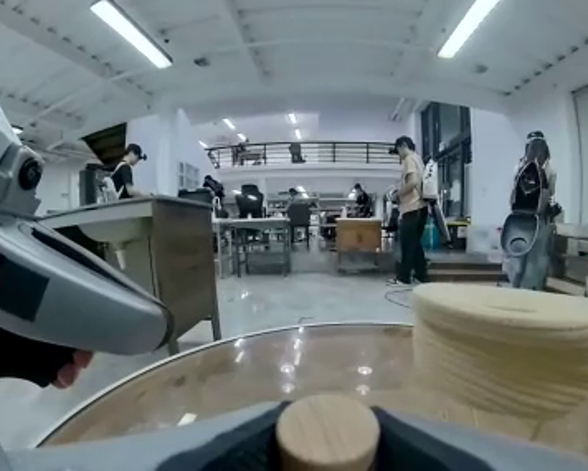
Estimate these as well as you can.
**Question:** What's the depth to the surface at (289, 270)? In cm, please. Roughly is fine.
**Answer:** Roughly 374 cm.

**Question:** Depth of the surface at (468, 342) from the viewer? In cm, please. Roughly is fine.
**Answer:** 16 cm from the camera.

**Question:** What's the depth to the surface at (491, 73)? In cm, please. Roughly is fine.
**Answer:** Depth: 266 cm.

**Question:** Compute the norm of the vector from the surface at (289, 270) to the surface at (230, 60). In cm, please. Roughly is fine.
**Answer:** My estimate is 308 cm.

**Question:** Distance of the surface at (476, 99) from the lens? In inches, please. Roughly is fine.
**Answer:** Around 125 in.

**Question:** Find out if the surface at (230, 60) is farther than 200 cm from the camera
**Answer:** Yes.

